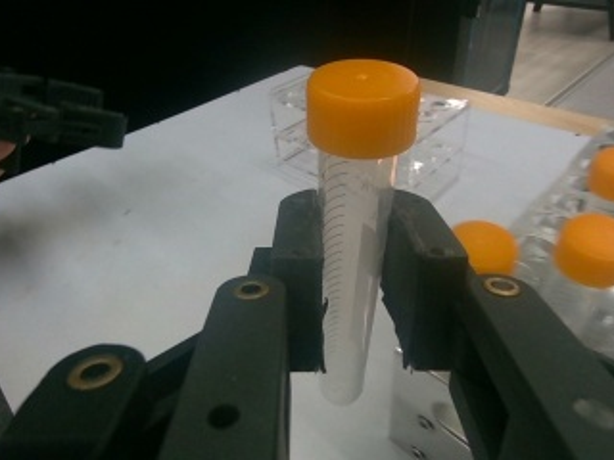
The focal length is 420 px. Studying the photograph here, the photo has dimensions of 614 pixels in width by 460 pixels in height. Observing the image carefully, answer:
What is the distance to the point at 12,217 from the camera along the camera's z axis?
0.382 metres

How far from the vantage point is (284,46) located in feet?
3.722

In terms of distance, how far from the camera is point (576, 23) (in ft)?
10.288

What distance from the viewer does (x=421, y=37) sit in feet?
4.842

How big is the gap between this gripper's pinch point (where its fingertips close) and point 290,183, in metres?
0.279

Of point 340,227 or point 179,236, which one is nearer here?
point 340,227

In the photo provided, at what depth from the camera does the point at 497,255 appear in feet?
0.373

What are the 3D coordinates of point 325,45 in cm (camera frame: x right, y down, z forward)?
(5.5, -54.8, 123.0)

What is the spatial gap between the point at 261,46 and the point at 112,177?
790 millimetres

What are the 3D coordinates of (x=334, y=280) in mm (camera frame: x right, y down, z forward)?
(6, 11, 92)

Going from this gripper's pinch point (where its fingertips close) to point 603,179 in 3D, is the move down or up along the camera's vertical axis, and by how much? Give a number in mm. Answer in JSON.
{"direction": "up", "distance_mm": 24}

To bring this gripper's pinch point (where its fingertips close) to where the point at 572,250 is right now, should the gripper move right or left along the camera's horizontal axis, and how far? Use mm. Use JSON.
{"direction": "right", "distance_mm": 62}

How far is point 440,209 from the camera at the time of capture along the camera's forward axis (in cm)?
33.6

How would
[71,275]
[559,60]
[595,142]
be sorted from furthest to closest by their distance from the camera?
[559,60] > [71,275] > [595,142]

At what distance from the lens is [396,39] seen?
54.60 inches

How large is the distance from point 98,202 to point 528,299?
1.291 ft

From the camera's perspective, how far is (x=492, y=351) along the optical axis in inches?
2.42

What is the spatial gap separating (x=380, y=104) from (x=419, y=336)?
45 millimetres

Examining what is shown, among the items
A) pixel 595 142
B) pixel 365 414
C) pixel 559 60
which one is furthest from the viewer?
pixel 559 60

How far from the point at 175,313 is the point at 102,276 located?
7.5 cm

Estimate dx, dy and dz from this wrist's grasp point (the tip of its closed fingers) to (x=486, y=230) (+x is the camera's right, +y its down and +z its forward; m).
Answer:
(0.040, -0.006, 0.009)

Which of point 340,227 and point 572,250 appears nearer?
point 340,227

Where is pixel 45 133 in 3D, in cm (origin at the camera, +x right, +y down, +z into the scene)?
(-16.1, -6.0, 26.1)

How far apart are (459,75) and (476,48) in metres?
0.142

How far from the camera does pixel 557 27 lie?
307.8 cm

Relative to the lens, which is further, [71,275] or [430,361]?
[71,275]

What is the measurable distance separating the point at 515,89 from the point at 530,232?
240.3 centimetres
